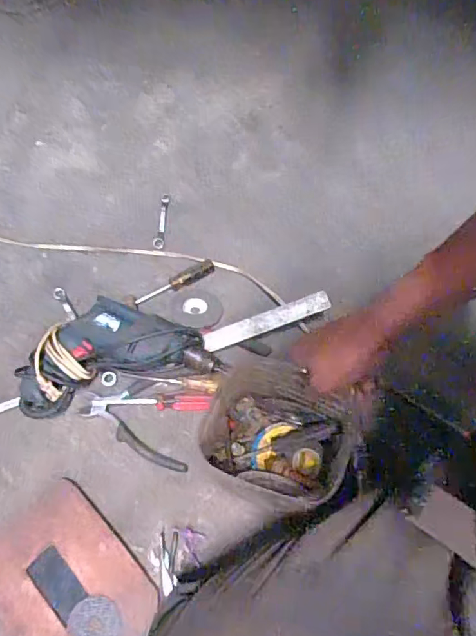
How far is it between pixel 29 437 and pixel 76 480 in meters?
0.09

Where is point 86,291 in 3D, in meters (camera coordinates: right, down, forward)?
(-0.240, -0.042, 0.778)

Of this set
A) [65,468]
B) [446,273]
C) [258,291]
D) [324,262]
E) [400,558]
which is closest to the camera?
[400,558]

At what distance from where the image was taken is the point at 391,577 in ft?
1.23

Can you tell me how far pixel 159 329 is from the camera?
69.0cm

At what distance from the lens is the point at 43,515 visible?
2.095ft

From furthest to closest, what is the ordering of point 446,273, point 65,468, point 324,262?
point 324,262
point 65,468
point 446,273

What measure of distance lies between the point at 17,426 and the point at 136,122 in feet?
1.91

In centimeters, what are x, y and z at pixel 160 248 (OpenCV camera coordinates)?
(-13.0, -11.5, 81.9)

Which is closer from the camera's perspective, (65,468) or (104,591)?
(104,591)

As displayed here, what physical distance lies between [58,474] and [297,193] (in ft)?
1.90

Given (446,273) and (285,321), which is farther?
(285,321)

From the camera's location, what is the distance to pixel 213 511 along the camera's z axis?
2.111 feet

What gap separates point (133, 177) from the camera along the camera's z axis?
86.8 cm

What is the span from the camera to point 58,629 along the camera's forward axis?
1.897 ft

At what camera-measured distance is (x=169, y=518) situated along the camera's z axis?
64.1 centimetres

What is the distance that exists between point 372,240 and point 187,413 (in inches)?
16.10

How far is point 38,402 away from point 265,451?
0.32m

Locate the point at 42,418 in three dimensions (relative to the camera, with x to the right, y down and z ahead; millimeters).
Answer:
(-273, 140, 686)

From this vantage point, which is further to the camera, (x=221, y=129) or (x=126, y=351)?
(x=221, y=129)

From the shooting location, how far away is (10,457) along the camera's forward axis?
670 millimetres

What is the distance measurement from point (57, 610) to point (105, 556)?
0.08 m

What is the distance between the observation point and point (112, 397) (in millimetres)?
701
